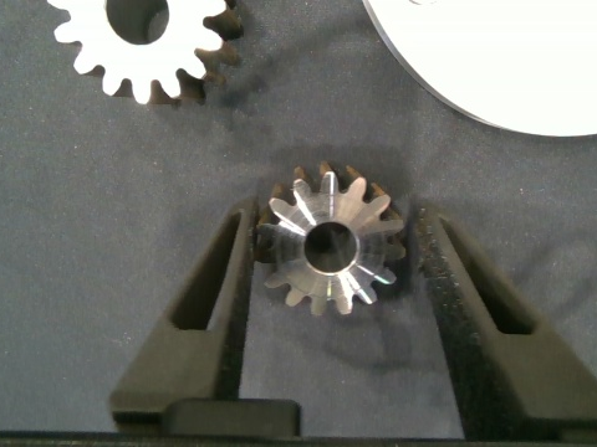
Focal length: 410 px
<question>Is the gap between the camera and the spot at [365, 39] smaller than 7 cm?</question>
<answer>no</answer>
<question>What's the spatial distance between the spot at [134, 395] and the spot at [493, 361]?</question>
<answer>6.2 cm</answer>
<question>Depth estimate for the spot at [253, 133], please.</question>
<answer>12.8 cm</answer>
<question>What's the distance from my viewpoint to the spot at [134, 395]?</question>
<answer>6.6 cm</answer>
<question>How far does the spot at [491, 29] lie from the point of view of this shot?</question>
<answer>11.2 cm</answer>
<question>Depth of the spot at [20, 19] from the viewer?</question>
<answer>11.8 cm</answer>
